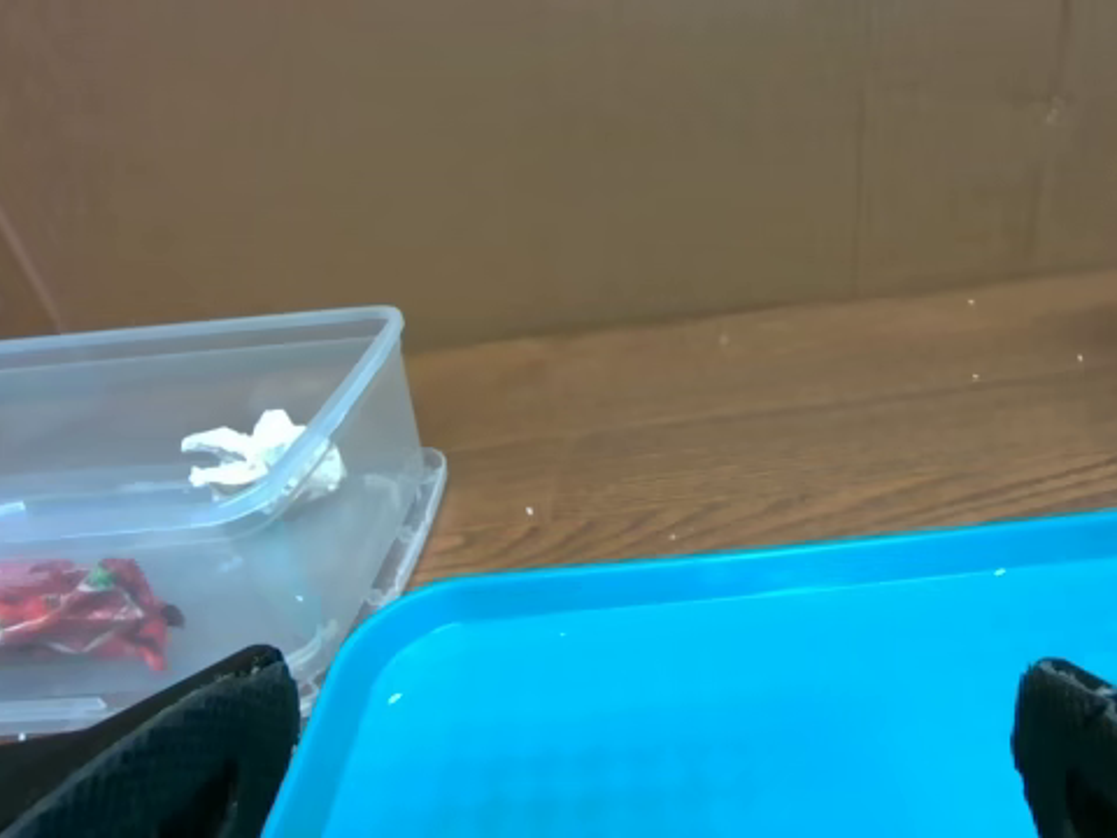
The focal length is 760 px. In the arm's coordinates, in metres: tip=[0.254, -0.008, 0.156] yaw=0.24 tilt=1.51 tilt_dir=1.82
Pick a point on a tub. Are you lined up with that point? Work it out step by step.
Tub: at (366, 382)
Where the gripper would land if lowered vertically: below the picture
Gap right in the picture ~ -0.133 m
Gap up in the picture ~ 0.226 m
Picture right, in the arm's axes = (cos(yaw), sin(yaw)) = (cos(0.24), sin(0.24)) = (0.971, 0.238)
Picture up, in the arm's axes = (-sin(yaw), cos(yaw)) = (-0.238, 0.971)
Move = gap right * picture right + gap up * picture up = -0.133 * (0.971, 0.238) + 0.226 * (-0.238, 0.971) = (-0.183, 0.188) m
New position = tip + move = (0.254, -0.008) + (-0.183, 0.188) = (0.071, 0.180) m
Distance to move = sqrt((-0.183)**2 + 0.188**2) = 0.262 m
Lined up (within 0.02 m)? 0.262 >= 0.02, so no
